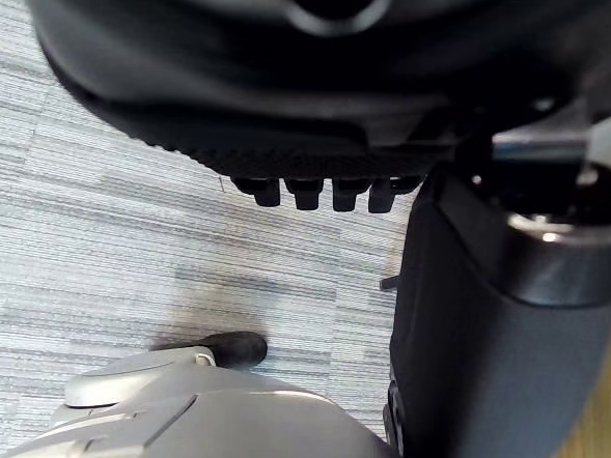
- How far from the camera would you say the point at (268, 368) is?
A) 241 millimeters B) 358 millimeters C) 533 millimeters D) 162 millimeters
- C) 533 millimeters
- Please verify whether the lens is less than 300 millimeters from the point at (154, 174).
A) No B) Yes
- A) No
- Depth to the point at (118, 179), please.
A) 368 millimeters B) 534 millimeters C) 253 millimeters
- B) 534 millimeters
- I want the depth gap: how far behind the point at (162, 203) is the point at (387, 246)?
A) 50 millimeters B) 99 millimeters
- B) 99 millimeters
- how far away is the point at (265, 237) from the camera in this shot
A) 576 millimeters B) 370 millimeters C) 897 millimeters
- A) 576 millimeters
- Could you estimate how far the point at (552, 277) is from the camera?
A) 19 millimeters B) 38 millimeters
- B) 38 millimeters
- How much distance lies between the point at (268, 368) and the point at (162, 203), point to point?
A) 54 millimeters B) 182 millimeters C) 99 millimeters D) 335 millimeters
- D) 335 millimeters
